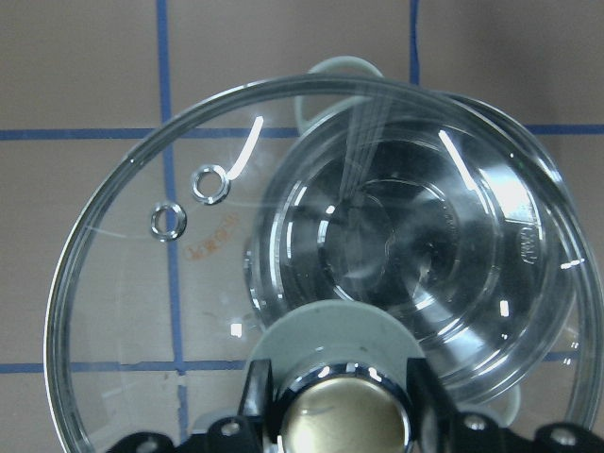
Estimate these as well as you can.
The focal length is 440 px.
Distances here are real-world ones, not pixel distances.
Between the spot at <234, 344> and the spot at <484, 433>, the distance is 37 centimetres.
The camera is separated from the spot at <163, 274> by 45 centimetres.
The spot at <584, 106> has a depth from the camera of 44 centimetres.
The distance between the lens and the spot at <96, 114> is 43 centimetres.
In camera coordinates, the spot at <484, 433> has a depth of 11 centimetres.
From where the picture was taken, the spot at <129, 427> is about 44 centimetres away.
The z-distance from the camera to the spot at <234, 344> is 45 centimetres.
